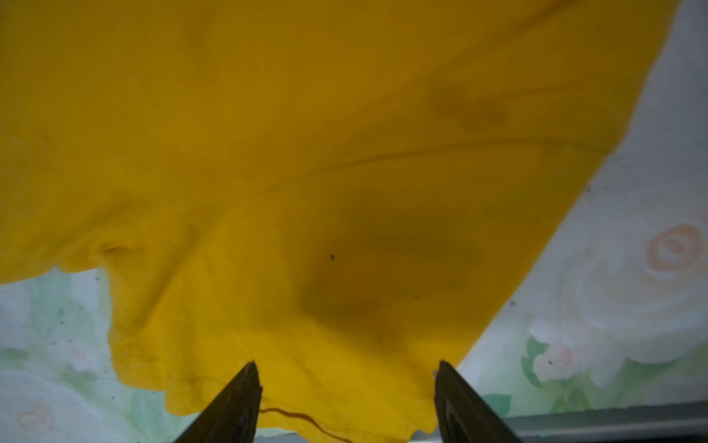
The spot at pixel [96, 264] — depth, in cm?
The spot at pixel [96, 264] sits about 11.3 centimetres away.

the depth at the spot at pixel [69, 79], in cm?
9.0 centimetres or so.

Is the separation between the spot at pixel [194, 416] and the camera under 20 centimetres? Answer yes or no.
Yes

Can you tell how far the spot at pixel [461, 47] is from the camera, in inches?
3.3 inches.

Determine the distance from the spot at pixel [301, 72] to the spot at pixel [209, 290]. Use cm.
Straight line: 9.6 centimetres.

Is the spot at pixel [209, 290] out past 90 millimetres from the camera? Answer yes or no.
Yes

